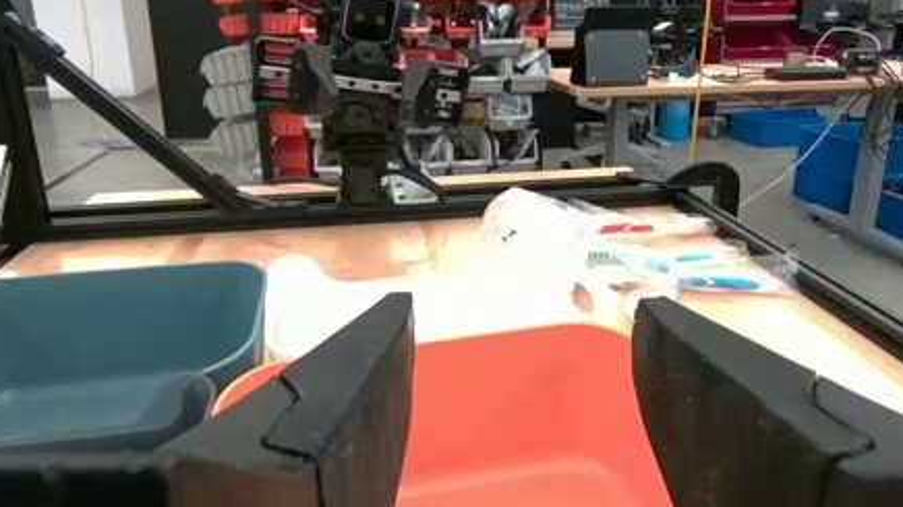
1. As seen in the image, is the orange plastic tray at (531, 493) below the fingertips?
yes
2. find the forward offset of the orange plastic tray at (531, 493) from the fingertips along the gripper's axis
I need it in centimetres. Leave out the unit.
19.0
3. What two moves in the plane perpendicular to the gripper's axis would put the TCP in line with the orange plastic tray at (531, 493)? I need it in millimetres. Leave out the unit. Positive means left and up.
-32, -221
